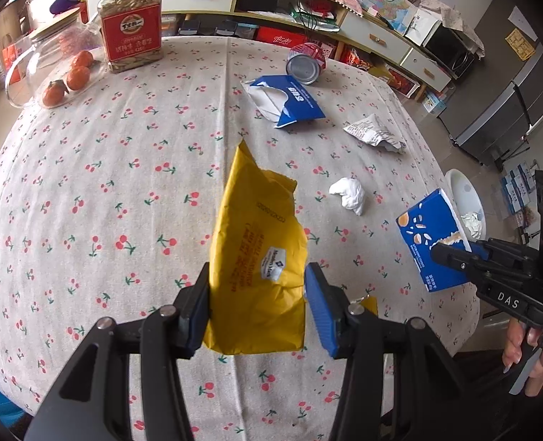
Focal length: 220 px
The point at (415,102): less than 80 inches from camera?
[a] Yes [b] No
[a]
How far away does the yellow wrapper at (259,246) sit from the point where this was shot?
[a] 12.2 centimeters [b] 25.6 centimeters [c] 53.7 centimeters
[a]
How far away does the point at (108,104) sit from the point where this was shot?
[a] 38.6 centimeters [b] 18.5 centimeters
[b]
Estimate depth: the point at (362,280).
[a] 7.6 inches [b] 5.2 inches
[a]
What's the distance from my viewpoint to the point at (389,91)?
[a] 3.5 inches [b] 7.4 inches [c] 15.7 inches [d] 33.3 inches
[c]
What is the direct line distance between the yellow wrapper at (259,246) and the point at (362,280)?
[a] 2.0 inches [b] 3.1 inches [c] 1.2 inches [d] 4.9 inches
[d]
